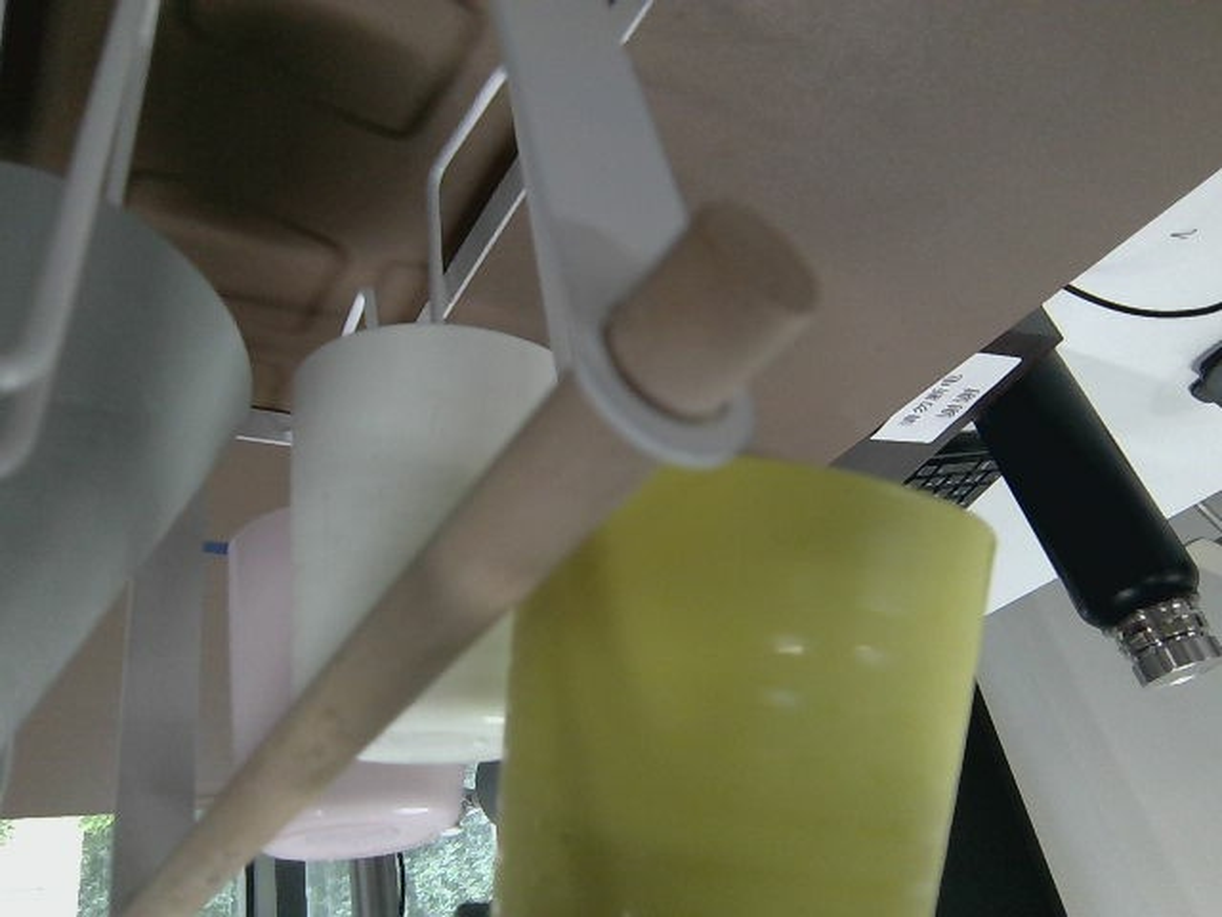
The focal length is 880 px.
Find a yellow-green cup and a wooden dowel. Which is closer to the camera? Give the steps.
Yellow-green cup: pixel (745, 667), depth ≈ 11.0 cm
Wooden dowel: pixel (566, 469), depth ≈ 8.5 cm
Comparison: 8.5 < 11.0
Closer: wooden dowel
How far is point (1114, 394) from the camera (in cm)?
69.7
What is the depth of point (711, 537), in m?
0.112
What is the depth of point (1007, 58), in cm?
27.3
